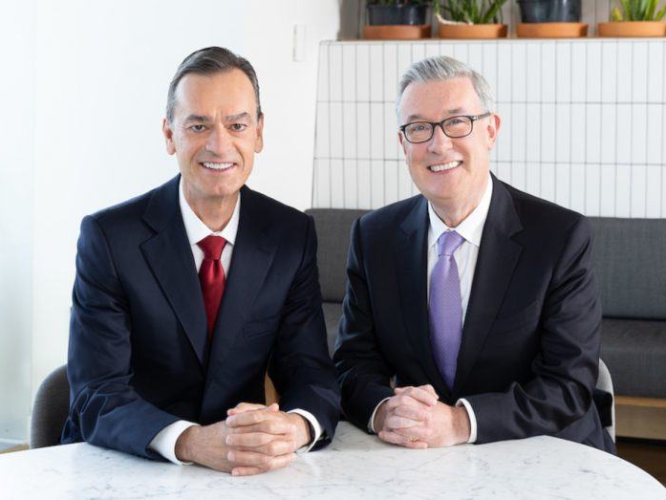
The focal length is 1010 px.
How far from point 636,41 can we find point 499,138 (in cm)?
68

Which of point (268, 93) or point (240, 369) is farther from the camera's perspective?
point (268, 93)

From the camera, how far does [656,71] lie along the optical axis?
4100 mm

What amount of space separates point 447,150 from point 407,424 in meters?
0.59

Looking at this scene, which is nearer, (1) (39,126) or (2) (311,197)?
(1) (39,126)

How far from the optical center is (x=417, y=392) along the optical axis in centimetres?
175

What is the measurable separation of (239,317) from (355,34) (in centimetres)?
323

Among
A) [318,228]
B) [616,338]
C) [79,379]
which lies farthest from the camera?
[318,228]

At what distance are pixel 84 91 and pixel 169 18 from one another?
42 centimetres

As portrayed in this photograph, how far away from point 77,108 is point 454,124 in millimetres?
2096

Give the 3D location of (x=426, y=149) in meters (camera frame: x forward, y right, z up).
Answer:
(2.01, 0.19, 0.20)

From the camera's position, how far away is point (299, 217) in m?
2.06

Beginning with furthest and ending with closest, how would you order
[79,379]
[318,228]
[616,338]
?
1. [318,228]
2. [616,338]
3. [79,379]

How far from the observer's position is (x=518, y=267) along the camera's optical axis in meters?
1.97

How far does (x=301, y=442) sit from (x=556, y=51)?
2.98 m

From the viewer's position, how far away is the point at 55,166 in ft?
12.3

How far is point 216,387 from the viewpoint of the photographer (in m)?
1.90

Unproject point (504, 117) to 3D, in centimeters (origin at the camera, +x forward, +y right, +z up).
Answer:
(432, 74, 57)

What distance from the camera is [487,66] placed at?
4304 mm

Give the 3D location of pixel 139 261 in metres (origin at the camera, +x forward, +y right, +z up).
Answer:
(1.88, -0.36, -0.02)

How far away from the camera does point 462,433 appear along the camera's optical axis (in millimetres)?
1687

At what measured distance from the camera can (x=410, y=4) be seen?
4.57 m

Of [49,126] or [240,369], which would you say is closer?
[240,369]
